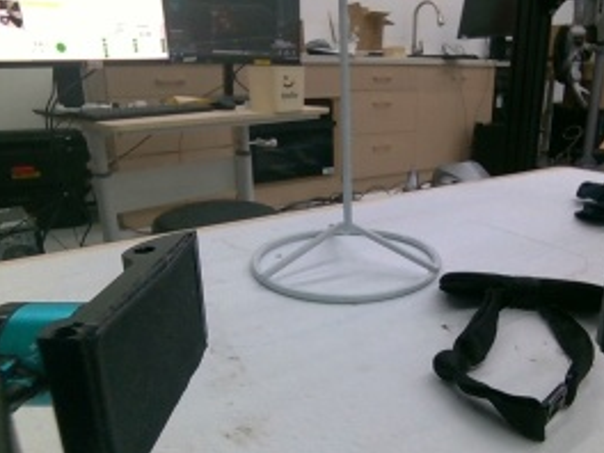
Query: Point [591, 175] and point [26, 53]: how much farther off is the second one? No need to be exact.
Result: 857 mm.
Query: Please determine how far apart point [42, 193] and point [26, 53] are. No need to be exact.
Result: 1225 mm.
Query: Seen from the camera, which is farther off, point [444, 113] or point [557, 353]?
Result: Point [444, 113].
